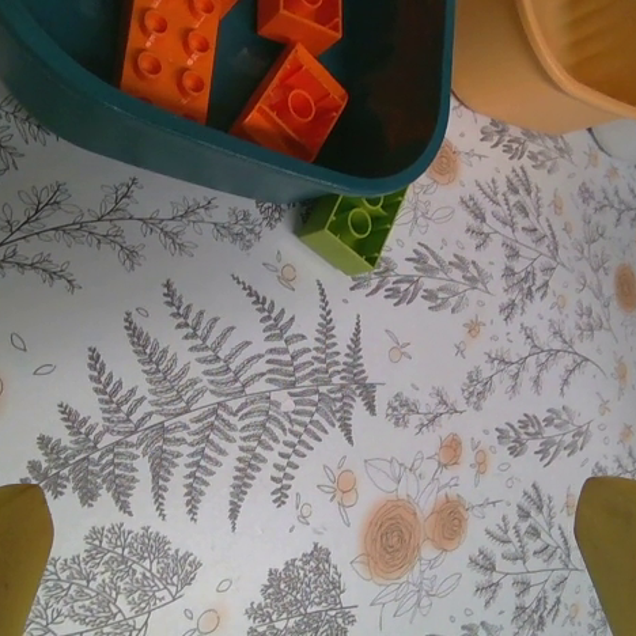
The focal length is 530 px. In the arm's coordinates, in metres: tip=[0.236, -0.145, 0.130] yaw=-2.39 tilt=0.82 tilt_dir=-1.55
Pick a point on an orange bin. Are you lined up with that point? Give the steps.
Orange bin: at (610, 71)
Going straight down, the gripper lands at: (121, 442)
Error right in the image ≈ 0.307 m
Error up in the image ≈ 0.224 m
Image right, in the arm's axes = (cos(yaw), sin(yaw)) = (cos(-2.39), sin(-2.39)) = (-0.731, -0.683)
Image up, in the arm's axes = (-sin(yaw), cos(yaw)) = (0.683, -0.731)
Move = error right × image right + error up × image up = 0.307 × (-0.731, -0.683) + 0.224 × (0.683, -0.731) = (-0.071, -0.373) m
New position = tip + move = (0.236, -0.145) + (-0.071, -0.373) = (0.165, -0.518) m
Distance to move = √((-0.071)² + (-0.373)²) = 0.380 m
Lined up (within 0.02 m)? 0.380 ≥ 0.02, so no
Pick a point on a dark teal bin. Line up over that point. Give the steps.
Dark teal bin: at (72, 95)
Going straight down, the gripper lands at: (121, 442)
Error right in the image ≈ -0.032 m
Error up in the image ≈ 0.093 m
Image right, in the arm's axes = (cos(yaw), sin(yaw)) = (cos(-2.39), sin(-2.39)) = (-0.731, -0.683)
Image up, in the arm's axes = (-sin(yaw), cos(yaw)) = (0.683, -0.731)
Move = error right × image right + error up × image up = -0.032 × (-0.731, -0.683) + 0.093 × (0.683, -0.731) = (0.087, -0.046) m
New position = tip + move = (0.236, -0.145) + (0.087, -0.046) = (0.323, -0.191) m
Distance to move = √(0.087² + (-0.046)²) = 0.098 m
Lined up before the move (within 0.02 m)? 0.098 ≥ 0.02, so no
